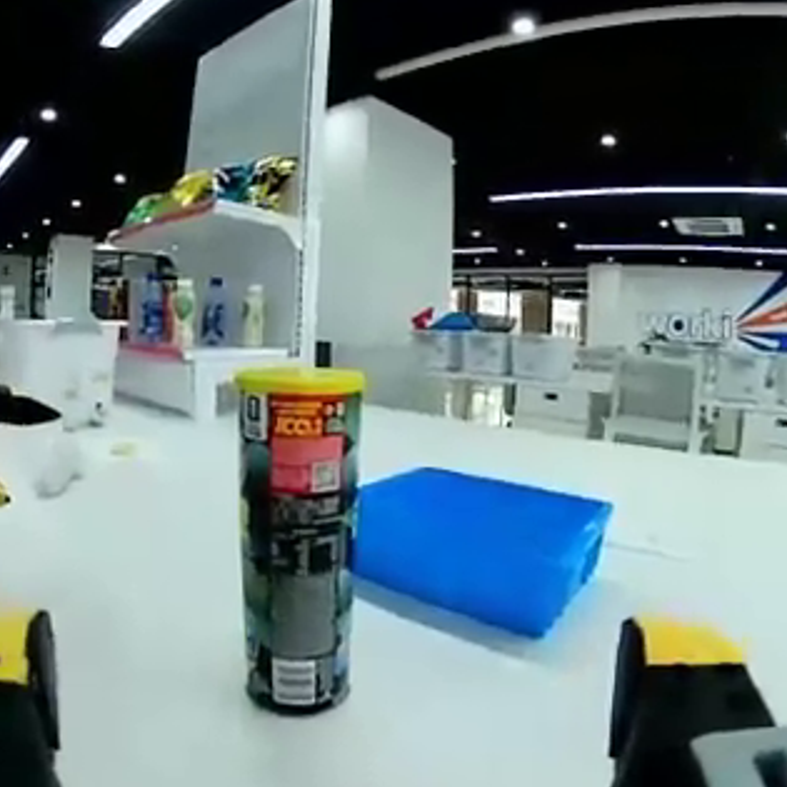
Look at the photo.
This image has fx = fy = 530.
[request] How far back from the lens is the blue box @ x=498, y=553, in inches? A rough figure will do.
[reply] 15
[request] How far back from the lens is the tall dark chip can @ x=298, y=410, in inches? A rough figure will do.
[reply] 10
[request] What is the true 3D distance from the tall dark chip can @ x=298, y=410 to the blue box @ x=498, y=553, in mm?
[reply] 224
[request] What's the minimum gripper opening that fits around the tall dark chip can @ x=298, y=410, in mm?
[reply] 58
